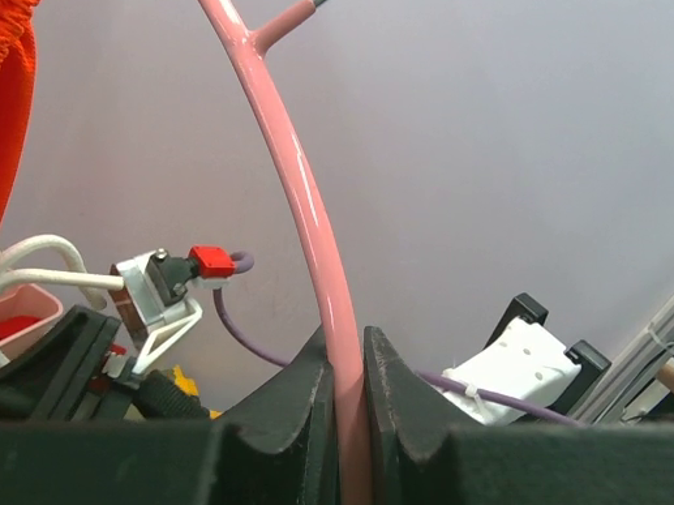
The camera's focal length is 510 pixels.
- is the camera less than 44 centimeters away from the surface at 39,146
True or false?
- False
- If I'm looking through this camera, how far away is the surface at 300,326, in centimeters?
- 72.2 centimeters
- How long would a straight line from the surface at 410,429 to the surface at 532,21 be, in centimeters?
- 63.1 centimeters
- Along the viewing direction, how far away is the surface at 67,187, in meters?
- 0.715 meters
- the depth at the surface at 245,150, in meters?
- 0.674 meters
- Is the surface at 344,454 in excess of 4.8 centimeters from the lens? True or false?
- True
